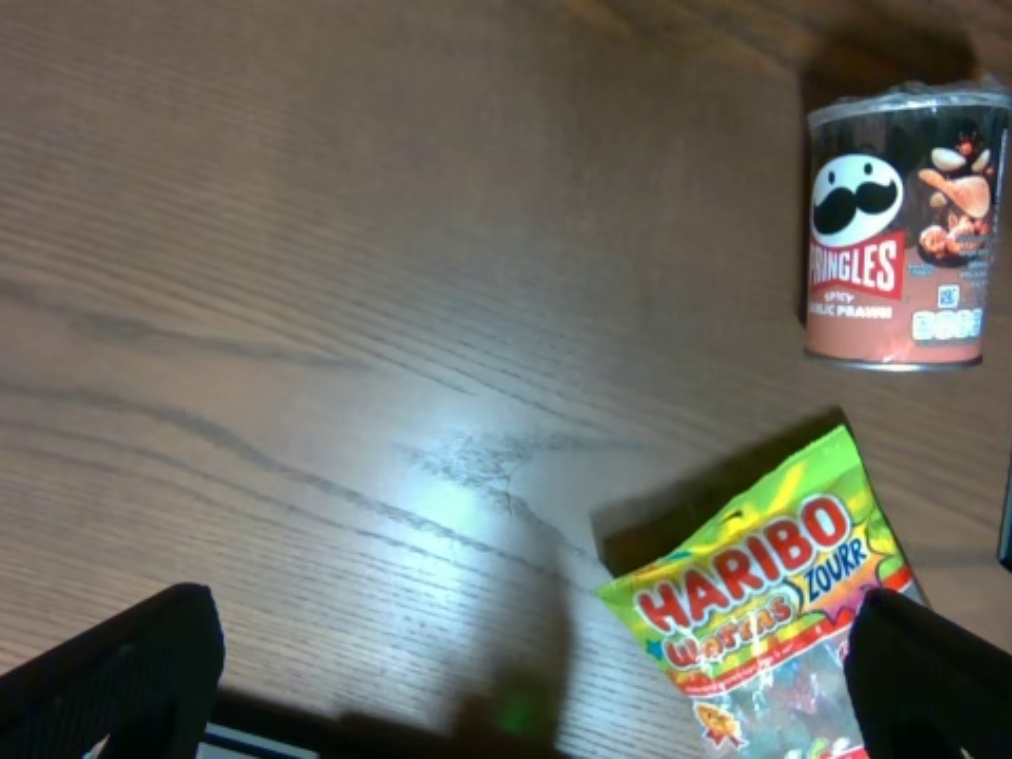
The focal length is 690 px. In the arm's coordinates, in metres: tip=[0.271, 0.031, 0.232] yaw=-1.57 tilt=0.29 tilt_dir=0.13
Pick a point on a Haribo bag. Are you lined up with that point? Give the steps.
Haribo bag: at (741, 608)
Spot straight below the gripper: (544, 367)
Error right in the picture ≈ 0.096 m
Error up in the picture ≈ -0.111 m
Picture right, in the arm's axes = (cos(yaw), sin(yaw)) = (cos(-1.57), sin(-1.57)) = (0.001, -1.000)
Picture up, in the arm's axes = (-sin(yaw), cos(yaw)) = (1.000, 0.001)
Move = error right × picture right + error up × picture up = 0.096 × (0.001, -1.000) + (-0.111) × (1.000, 0.001) = (-0.111, -0.096) m
Goal = tip + move = (0.271, 0.031) + (-0.111, -0.096) = (0.160, -0.065) m
Distance to move = √((-0.111)² + (-0.096)²) = 0.147 m
Lined up (within 0.02 m)? 0.147 ≥ 0.02, so no
